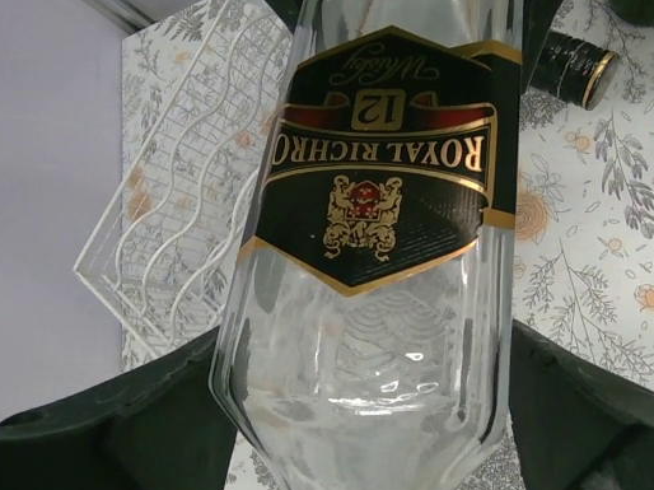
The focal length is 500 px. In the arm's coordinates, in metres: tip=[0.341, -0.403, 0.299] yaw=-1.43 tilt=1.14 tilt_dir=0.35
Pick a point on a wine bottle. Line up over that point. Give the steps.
Wine bottle: at (575, 71)
Spot straight below the gripper: (374, 332)
Offset right in the picture ≈ 0.062 m
Offset up in the picture ≈ 0.133 m
Picture right, in the arm's axes = (cos(yaw), sin(yaw)) = (cos(-1.43), sin(-1.43)) = (0.140, -0.990)
Picture up, in the arm's axes = (-sin(yaw), cos(yaw)) = (0.990, 0.140)
Move = offset right × picture right + offset up × picture up = 0.062 × (0.140, -0.990) + 0.133 × (0.990, 0.140) = (0.140, -0.043) m
Goal = tip + move = (0.341, -0.403) + (0.140, -0.043) = (0.481, -0.446) m
Length of the move = √(0.140² + (-0.043)²) = 0.146 m
Already lined up (within 0.02 m)? 0.146 ≥ 0.02, so no
